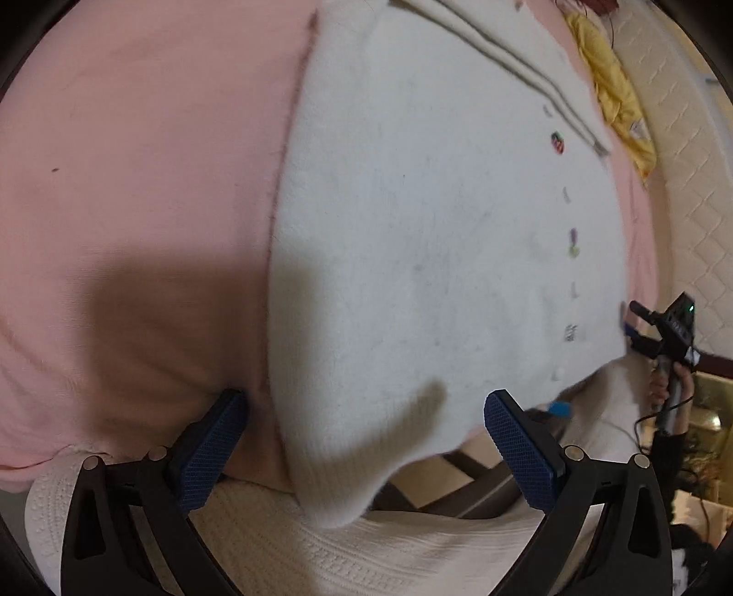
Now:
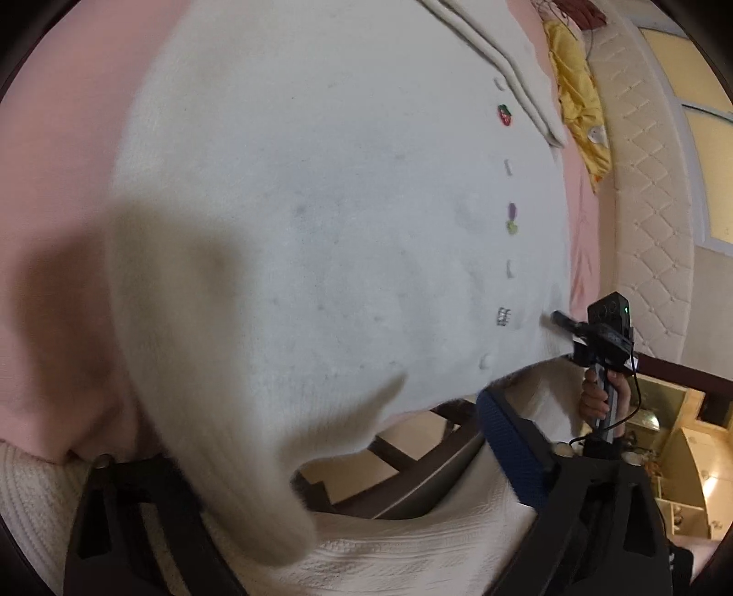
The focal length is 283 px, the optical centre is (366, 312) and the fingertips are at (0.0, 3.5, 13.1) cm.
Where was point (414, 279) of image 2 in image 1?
[503, 313]
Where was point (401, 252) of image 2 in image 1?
[492, 293]
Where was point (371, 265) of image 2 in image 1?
[471, 306]
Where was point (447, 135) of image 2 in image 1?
[518, 183]
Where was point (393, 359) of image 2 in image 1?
[488, 378]
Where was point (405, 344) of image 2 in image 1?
[497, 366]
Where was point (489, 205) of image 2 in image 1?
[555, 235]
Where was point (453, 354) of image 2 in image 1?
[532, 370]
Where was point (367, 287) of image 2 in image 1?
[470, 324]
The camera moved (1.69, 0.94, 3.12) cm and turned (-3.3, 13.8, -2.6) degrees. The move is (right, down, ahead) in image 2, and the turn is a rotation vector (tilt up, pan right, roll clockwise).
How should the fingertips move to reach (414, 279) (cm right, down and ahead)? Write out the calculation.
Same point in image 1: (503, 313)
Lens distortion: small
With the camera's turn undone = (503, 313) rotated by (3.3, -13.8, 2.6) degrees = (427, 301)
Parallax in y = 301 − 279 = 22 px
Pixels from centre = 301 − 312 = -11 px
Depth = (focal length × move down − pixels from centre × move ahead) ÷ parallax = (283 × 0.94 − (-11) × 3.12) ÷ 22 = (266.02 − (-34.32)) ÷ 22 = 300.34 ÷ 22 = 13.7 cm
Right of the camera = (x − centre x) × depth ÷ focal length = (414 − 366) × 13.7 ÷ 283 = 2.3 cm
Down from the camera = (y − centre y) × depth ÷ focal length = (279 − 312) × 13.7 ÷ 283 = -1.6 cm
From the fingertips = (right, down, depth) − fingertips = (2.3, -1.6, 13.7) − (0.0, 3.5, 13.1) = (2.3, -5.1, 0.6) cm
Would the fingertips close on that exact spot? no
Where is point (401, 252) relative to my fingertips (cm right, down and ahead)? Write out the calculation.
Same point in image 1: (492, 293)
Lens distortion: small
With the camera's turn undone = (492, 293) rotated by (3.3, -13.8, 2.6) degrees = (418, 282)
Parallax in y = 282 − 252 = 30 px
Pixels from centre = 282 − 312 = -30 px
Depth = (focal length × move down − pixels from centre × move ahead) ÷ parallax = (283 × 0.94 − (-30) × 3.12) ÷ 30 = (266.02 − (-93.6)) ÷ 30 = 359.62 ÷ 30 = 12.0 cm
Right of the camera = (x − centre x) × depth ÷ focal length = (401 − 366) × 12.0 ÷ 283 = 1.5 cm
Down from the camera = (y − centre y) × depth ÷ focal length = (252 − 312) × 12.0 ÷ 283 = -2.5 cm
From the fingertips = (right, down, depth) − fingertips = (1.5, -2.5, 12.0) − (0.0, 3.5, 13.1) = (1.5, -6.0, -1.1) cm
Would the fingertips close on that exact spot? no
